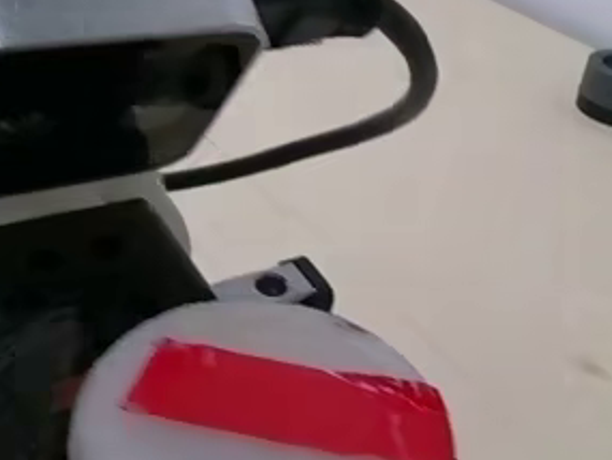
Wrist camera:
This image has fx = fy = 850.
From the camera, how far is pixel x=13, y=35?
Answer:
9.6 centimeters
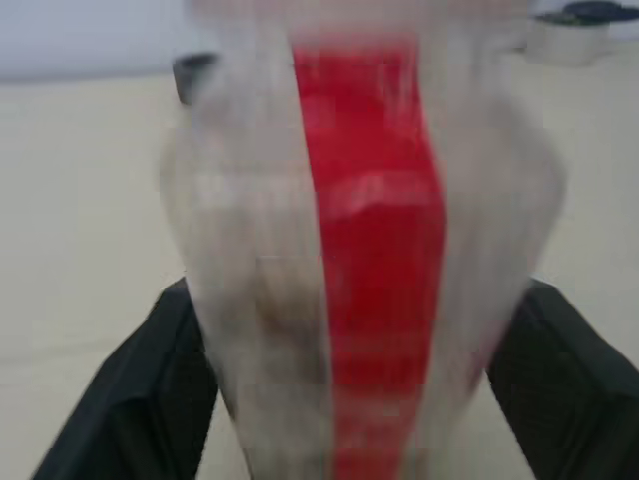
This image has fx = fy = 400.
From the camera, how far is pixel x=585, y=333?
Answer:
6.7 centimeters
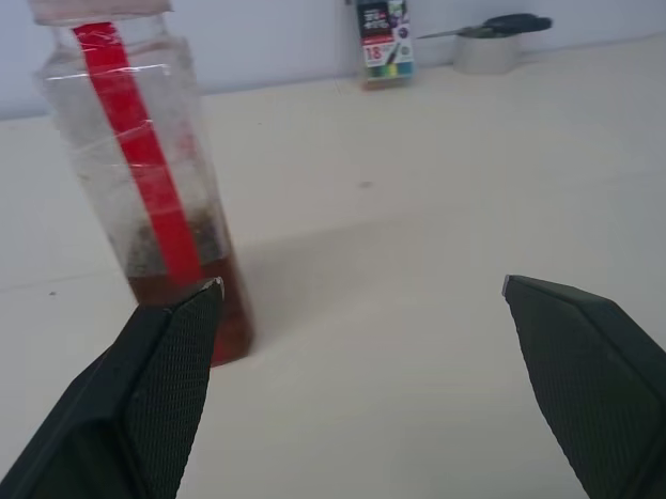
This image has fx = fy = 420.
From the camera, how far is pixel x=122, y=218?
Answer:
16.0 centimeters
